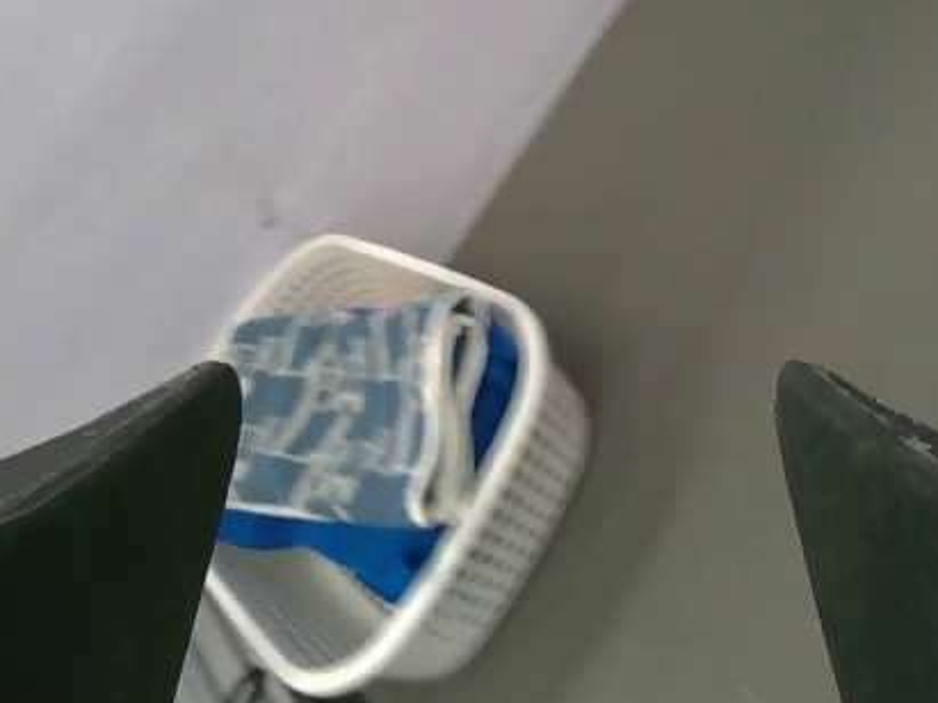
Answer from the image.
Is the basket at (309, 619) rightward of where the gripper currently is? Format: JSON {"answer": false}
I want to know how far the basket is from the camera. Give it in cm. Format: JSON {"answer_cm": 52.3}
